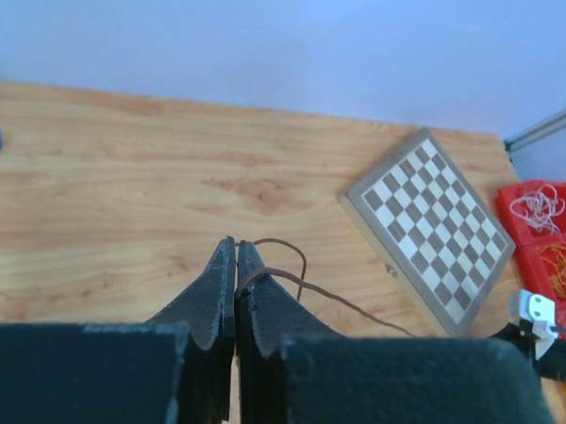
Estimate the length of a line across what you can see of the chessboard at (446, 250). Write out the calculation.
Actual span: about 28.7 cm
Endpoints: (381, 163), (484, 300)
Apparent span = sqrt((484 - 381)^2 + (300 - 163)^2) = 171 px
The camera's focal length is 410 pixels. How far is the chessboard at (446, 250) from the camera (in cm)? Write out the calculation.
Depth = focal length * actual span / apparent span = 410 * 28.7 / 171 = 68.8 cm
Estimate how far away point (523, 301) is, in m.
0.515
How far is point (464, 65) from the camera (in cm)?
64.3
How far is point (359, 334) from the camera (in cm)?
57.7
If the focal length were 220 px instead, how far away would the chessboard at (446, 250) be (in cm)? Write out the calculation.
Depth = focal length * actual span / apparent span = 220 * 28.7 / 171 = 36.9 cm
